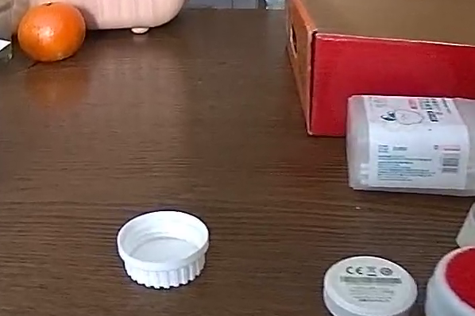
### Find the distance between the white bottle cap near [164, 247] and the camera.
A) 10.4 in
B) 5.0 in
A

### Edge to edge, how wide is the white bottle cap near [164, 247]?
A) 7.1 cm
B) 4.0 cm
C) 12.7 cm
B

